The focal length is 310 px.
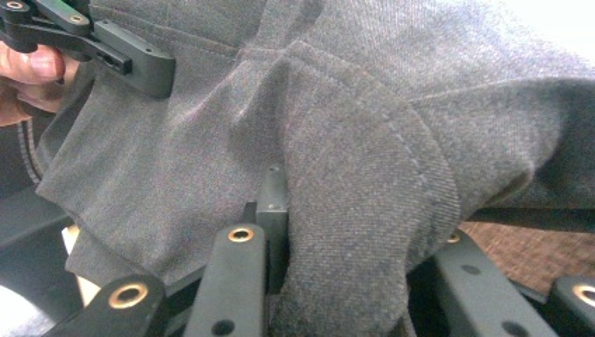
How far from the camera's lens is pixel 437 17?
80 mm

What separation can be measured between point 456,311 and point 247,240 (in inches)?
1.65

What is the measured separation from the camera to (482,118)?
6.7 cm

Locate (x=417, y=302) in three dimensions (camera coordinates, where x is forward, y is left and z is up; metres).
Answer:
(0.067, -0.027, -0.030)

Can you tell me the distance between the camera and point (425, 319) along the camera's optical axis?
2.59 inches

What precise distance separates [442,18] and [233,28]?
8.8 centimetres

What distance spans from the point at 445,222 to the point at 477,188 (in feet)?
0.036

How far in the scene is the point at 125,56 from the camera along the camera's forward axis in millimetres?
146

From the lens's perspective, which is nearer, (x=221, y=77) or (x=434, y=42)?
(x=434, y=42)

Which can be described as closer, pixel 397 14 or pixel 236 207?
pixel 397 14

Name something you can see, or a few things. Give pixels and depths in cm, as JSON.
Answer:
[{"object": "garment", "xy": [351, 211], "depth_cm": 6.5}]

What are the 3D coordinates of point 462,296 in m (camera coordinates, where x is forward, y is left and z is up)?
(0.053, -0.029, -0.023)

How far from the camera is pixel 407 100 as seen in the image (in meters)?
0.069

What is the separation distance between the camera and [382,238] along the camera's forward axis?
0.061 meters

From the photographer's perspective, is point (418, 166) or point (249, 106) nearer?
point (418, 166)

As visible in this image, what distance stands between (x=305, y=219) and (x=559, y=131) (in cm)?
6.4

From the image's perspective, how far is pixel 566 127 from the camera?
0.072 meters

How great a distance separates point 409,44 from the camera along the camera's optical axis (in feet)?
0.256
